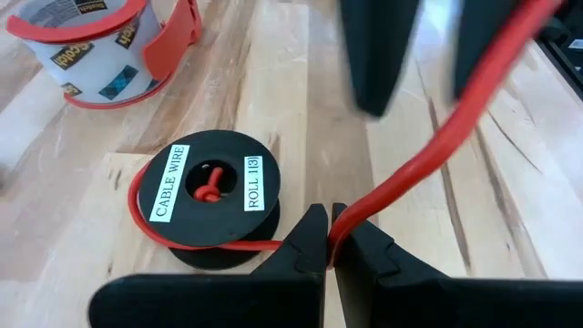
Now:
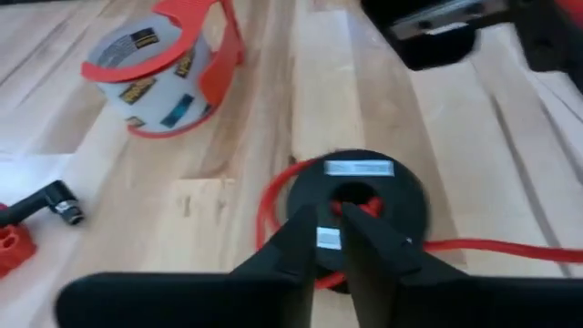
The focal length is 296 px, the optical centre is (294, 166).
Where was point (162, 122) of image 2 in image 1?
[101, 92]
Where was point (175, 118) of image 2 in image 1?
[116, 90]
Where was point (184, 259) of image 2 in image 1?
[106, 232]
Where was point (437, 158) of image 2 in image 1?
[371, 153]
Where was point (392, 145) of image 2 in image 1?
[331, 136]
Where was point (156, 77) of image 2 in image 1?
[93, 43]
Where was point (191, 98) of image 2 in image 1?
[135, 71]
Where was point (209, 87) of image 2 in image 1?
[153, 62]
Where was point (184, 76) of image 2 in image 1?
[126, 46]
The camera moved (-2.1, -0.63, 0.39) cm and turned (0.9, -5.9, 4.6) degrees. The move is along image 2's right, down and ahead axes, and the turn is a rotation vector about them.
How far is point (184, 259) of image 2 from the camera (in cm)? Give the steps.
Match in image 1: (106, 232)
Lens distortion: small
Corrected for the turn = (106, 232) rotated by (-0.9, 5.9, -4.6) degrees = (151, 246)
Shift in x = 151 − 184 = -33 px
Pixels from centre = 151 − 294 = -143 px
Depth = (focal length × move right − pixels from centre × move ahead) ÷ shift = (296 × (-2.1) − (-143) × 0.39) ÷ (-33) = (-621.6 − (-55.77)) ÷ (-33) = -565.83 ÷ (-33) = 17.1 cm
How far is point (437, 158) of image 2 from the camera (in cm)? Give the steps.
Match in image 1: (371, 153)
Lens distortion: small
Corrected for the turn = (371, 153) rotated by (-0.9, 5.9, -4.6) degrees = (403, 150)
Shift in x = 403 − 437 = -34 px
Pixels from centre = 403 − 294 = 109 px
Depth = (focal length × move right − pixels from centre × move ahead) ÷ shift = (296 × (-2.1) − 109 × 0.39) ÷ (-34) = (-621.6 − 42.51) ÷ (-34) = -664.11 ÷ (-34) = 19.5 cm
